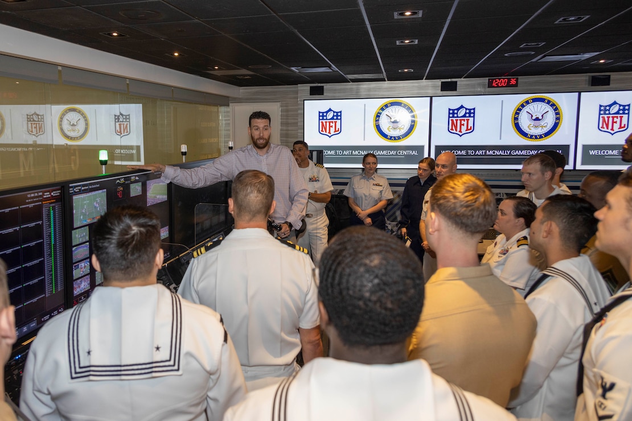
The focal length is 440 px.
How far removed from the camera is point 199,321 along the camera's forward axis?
118cm

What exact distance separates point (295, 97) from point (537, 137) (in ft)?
14.0

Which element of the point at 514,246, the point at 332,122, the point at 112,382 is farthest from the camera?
the point at 332,122

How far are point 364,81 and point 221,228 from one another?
16.5ft

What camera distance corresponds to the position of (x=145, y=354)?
1111 millimetres

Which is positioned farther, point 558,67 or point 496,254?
point 558,67

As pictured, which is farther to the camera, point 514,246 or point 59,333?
point 514,246

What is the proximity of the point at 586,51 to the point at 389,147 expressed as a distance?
11.0ft

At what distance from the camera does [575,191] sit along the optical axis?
7.26 metres

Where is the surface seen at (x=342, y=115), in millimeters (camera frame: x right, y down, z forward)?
(478, -1722, 8023)

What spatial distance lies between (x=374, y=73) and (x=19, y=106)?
4579 mm

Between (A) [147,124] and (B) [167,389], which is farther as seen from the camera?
(A) [147,124]

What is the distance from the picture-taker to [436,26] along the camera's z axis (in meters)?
3.84

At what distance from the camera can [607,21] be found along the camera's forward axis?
3816mm

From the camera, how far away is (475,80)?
24.5ft

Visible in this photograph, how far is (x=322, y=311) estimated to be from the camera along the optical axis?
834 millimetres

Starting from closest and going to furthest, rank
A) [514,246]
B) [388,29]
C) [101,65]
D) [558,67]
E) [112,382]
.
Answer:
[112,382] → [514,246] → [388,29] → [101,65] → [558,67]

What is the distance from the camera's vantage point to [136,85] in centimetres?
600

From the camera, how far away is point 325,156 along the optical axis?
8.16m

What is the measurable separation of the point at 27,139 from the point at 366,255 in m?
5.25

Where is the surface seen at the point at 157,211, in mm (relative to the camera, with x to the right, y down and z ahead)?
(-980, 9, 2746)

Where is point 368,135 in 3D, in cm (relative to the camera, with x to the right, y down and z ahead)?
(94, -135, 796)

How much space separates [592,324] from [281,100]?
762 cm
